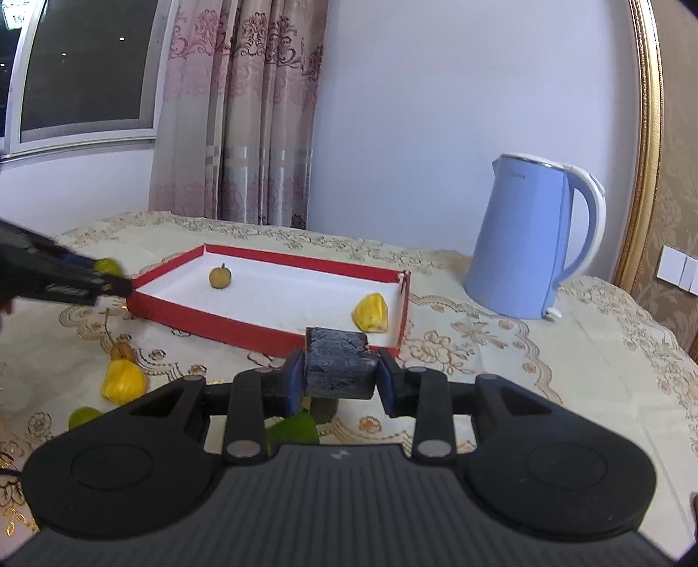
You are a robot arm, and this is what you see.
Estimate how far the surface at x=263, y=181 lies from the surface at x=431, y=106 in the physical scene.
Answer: 67.5 cm
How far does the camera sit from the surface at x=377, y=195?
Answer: 126.0 cm
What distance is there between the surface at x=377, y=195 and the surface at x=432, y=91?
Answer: 46.6 cm
